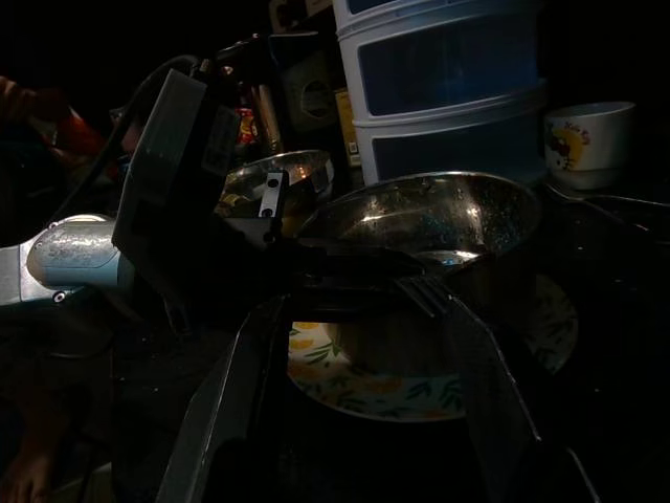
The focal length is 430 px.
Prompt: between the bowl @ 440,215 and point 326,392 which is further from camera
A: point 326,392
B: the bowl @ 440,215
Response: B

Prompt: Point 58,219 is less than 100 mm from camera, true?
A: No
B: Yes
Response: A

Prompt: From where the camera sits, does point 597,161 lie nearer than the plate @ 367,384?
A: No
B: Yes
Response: A

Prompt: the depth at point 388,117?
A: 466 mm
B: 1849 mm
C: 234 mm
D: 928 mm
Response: A

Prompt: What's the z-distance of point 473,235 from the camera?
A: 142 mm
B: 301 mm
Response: B

